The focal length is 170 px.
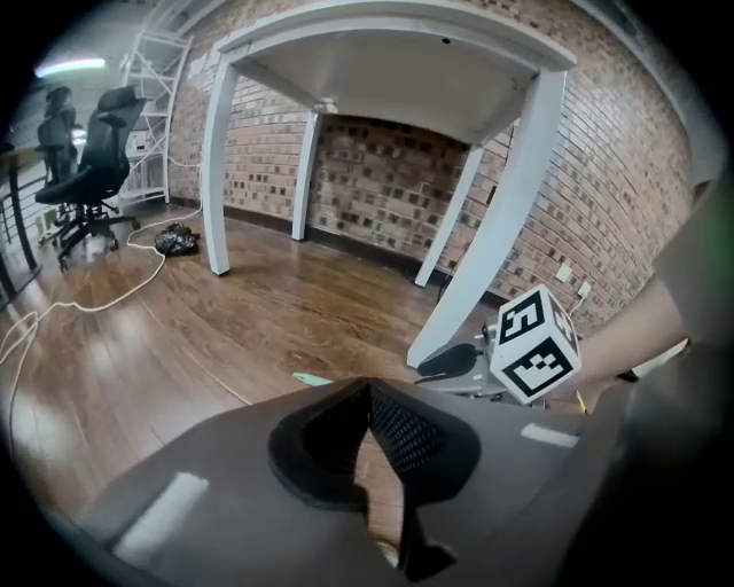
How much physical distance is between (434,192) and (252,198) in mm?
1096

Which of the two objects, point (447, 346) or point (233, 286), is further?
point (233, 286)

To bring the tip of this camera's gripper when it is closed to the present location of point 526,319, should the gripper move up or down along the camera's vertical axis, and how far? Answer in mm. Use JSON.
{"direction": "up", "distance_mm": 30}

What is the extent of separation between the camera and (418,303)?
705mm

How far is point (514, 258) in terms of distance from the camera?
72.1 cm

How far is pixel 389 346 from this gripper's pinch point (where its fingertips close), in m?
0.38

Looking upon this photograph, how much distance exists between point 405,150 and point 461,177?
281mm

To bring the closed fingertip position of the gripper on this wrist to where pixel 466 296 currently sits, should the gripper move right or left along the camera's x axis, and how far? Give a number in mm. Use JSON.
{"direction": "right", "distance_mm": 178}

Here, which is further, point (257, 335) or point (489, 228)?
point (257, 335)

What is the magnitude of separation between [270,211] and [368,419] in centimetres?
121.3

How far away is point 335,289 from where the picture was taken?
63.6 centimetres

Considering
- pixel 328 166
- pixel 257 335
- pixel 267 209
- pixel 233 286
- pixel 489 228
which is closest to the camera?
pixel 489 228

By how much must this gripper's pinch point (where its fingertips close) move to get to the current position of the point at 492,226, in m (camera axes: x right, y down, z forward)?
(0.192, -0.161, 0.122)

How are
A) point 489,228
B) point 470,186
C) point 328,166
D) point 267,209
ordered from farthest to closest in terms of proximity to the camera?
point 267,209
point 328,166
point 470,186
point 489,228

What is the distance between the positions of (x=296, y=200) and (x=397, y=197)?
1.694ft

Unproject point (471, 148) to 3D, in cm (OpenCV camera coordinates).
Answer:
(40.8, -56.6, 49.5)

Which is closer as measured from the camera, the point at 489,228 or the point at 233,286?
the point at 489,228

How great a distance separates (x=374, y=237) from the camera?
87.9 centimetres

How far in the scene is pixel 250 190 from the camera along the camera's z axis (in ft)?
3.00

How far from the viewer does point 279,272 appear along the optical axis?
63.3 cm

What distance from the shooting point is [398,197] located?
2.473 feet

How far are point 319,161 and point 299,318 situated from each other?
803 millimetres

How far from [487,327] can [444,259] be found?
0.74 meters

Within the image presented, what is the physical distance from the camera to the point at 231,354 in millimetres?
318

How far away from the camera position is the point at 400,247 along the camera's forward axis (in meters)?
0.87

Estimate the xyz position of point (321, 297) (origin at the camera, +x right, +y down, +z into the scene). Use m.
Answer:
(-0.154, 0.014, 0.577)

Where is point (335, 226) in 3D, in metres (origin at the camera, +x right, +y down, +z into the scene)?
(-0.172, -0.365, 0.900)
